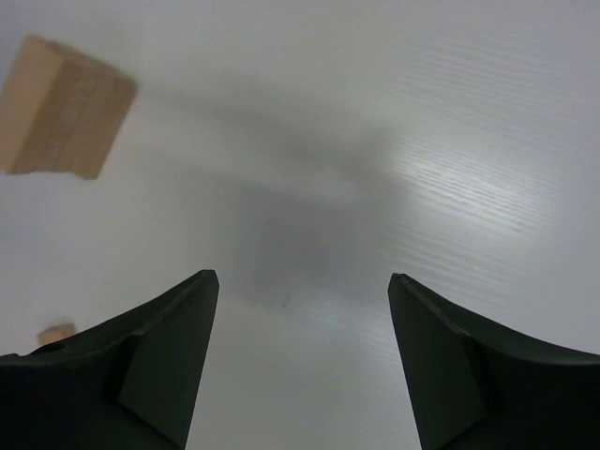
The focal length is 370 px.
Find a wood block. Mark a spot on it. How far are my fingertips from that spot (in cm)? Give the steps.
Where the fingertips would meet: at (299, 283), depth: about 14.9 cm
Wood block: at (66, 102), depth: about 21.2 cm
Ahead = object depth - fingertip depth = 21.2 - 14.9 = 6.3 cm
Right of the fingertips: about -13.7 cm
Down from the fingertips: about -9.5 cm
Distance = sqrt(ahead^2 + right^2 + down^2) = sqrt(6.3^2 + (-13.7)^2 + (-9.5)^2) = 17.8 cm
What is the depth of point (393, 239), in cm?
24.8
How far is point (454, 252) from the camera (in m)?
0.243
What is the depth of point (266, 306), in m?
0.272
